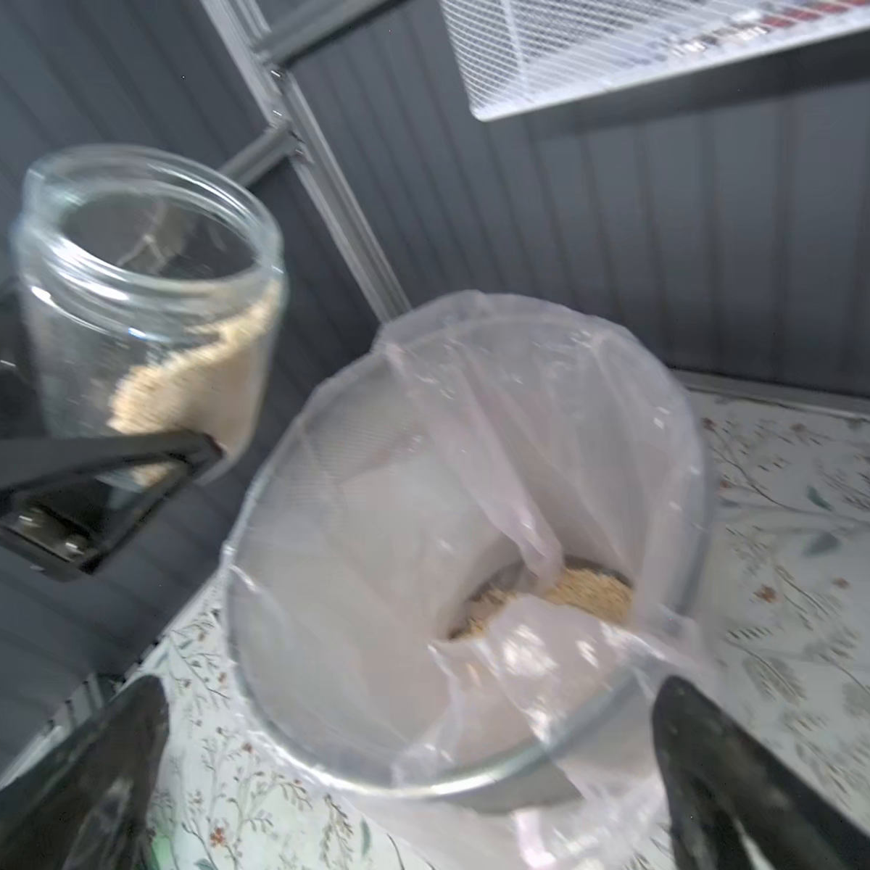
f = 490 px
- Relative to the gripper, is the grey plastic-lined bin at (492, 784) on the left? Answer in JSON.
- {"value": false}
- To aim at the grey plastic-lined bin at (492, 784), must I shift up or down in what my camera sees? Answer in JSON.
- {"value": "down"}
